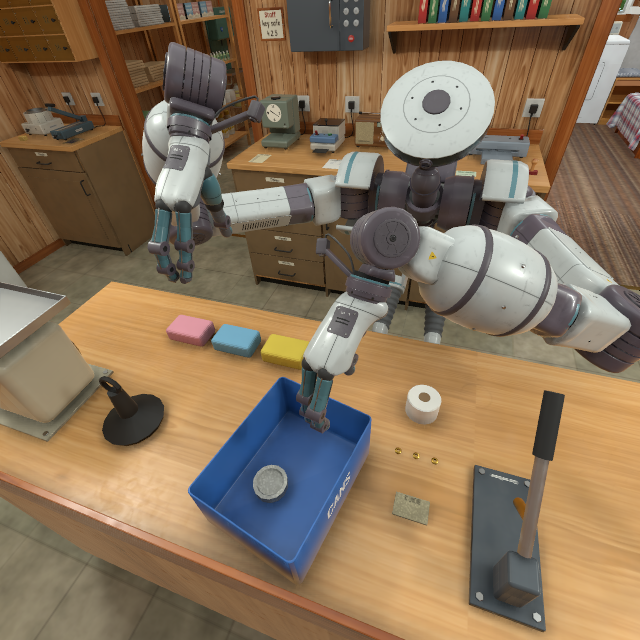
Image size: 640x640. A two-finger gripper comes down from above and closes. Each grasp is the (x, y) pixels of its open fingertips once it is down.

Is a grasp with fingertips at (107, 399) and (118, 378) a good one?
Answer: Yes

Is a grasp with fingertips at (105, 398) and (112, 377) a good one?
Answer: Yes

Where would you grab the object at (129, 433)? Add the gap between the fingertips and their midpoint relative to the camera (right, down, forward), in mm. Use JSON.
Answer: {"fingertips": [[102, 394], [123, 381]], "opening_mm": 42, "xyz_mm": [-410, 135, 724]}

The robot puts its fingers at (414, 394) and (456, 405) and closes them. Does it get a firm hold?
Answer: No

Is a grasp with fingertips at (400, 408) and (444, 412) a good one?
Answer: Yes

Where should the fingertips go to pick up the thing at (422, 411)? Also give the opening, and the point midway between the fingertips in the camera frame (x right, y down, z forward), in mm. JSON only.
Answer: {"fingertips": [[401, 400], [443, 412]], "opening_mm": 88, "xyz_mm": [216, 182, 771]}

